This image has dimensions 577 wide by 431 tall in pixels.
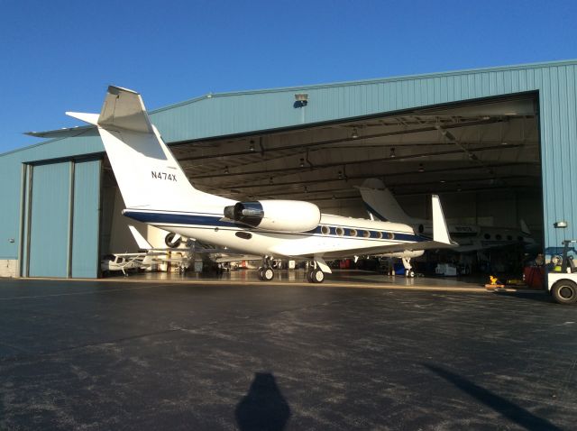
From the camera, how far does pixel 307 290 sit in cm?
1608

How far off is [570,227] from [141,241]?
19427 mm

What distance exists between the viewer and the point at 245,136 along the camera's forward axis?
63.1ft

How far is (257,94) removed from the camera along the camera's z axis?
18.4 m

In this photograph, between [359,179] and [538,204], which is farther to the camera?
[538,204]

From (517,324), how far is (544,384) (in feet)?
14.1

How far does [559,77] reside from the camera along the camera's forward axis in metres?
14.0

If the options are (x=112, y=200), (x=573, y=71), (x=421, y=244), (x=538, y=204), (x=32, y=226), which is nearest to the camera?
(x=573, y=71)

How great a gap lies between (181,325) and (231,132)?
11.9 m

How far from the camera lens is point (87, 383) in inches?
193

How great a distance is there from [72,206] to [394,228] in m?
17.8

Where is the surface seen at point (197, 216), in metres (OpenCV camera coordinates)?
(-3.32, 0.05, 15.96)

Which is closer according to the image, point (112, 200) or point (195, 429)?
point (195, 429)

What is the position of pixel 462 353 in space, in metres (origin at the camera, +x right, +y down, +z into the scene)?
(2.52, 1.99, 6.29)

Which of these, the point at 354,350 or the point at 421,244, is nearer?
the point at 354,350

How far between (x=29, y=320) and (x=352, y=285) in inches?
492

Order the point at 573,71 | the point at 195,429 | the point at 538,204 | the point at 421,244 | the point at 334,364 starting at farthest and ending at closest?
the point at 538,204 → the point at 421,244 → the point at 573,71 → the point at 334,364 → the point at 195,429

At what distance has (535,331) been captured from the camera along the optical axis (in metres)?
7.95

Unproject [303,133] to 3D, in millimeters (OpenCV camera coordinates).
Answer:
(751, -4118, 21969)

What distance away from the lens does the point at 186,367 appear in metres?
5.55

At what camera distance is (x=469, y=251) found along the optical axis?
106ft

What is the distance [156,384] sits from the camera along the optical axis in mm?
4859

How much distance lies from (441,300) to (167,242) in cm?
2031
